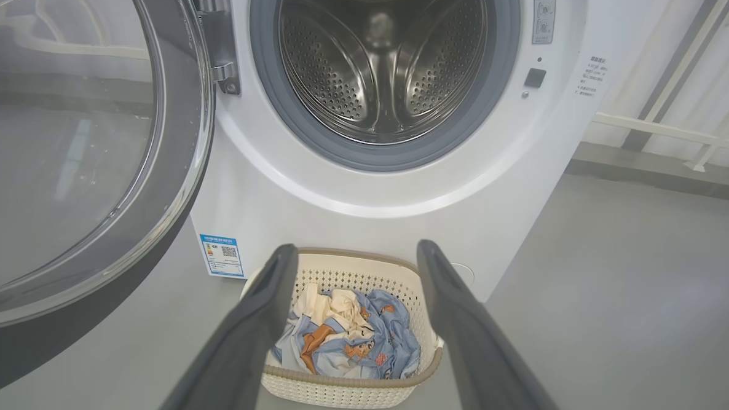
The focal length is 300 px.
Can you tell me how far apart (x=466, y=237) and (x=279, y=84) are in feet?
1.241

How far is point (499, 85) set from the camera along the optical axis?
0.387m

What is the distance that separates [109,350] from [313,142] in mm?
462

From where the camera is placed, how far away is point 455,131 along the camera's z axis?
16.64 inches

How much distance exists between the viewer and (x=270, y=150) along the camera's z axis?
446 millimetres

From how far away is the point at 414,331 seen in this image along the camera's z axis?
526 mm

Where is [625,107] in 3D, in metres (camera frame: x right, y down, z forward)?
(1.072, -0.402, 1.207)

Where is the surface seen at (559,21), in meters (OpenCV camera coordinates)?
(0.226, -0.212, 0.339)

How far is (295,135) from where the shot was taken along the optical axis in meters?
0.435

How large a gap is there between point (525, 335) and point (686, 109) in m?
1.336

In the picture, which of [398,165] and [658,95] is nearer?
[398,165]

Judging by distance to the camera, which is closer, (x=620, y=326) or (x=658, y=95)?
(x=620, y=326)

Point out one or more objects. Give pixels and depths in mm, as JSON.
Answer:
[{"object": "clothes", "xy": [353, 339], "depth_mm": 479}]

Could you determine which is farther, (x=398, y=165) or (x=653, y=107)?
(x=653, y=107)

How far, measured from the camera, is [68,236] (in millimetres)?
234

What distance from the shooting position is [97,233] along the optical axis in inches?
9.33

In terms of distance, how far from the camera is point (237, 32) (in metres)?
0.352

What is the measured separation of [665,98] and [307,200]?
4.928 ft
